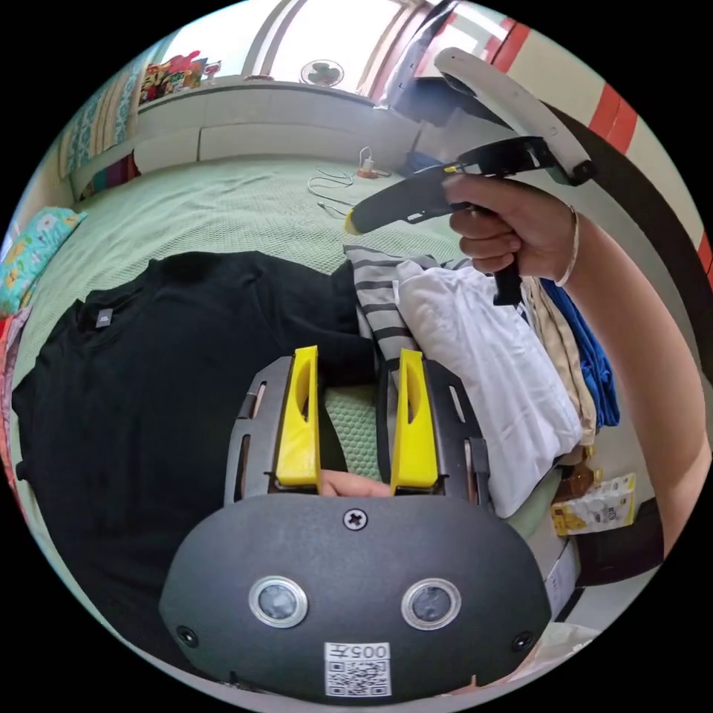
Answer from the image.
pixel (503, 466) depth estimate (cm): 18.5
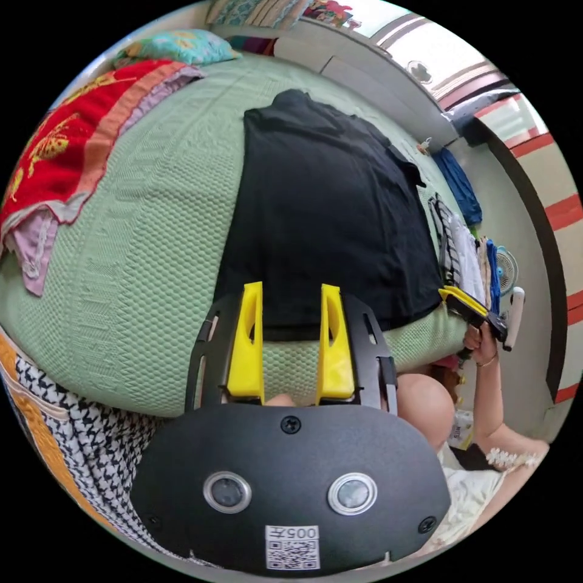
pixel (392, 237) depth estimate (cm): 30.3
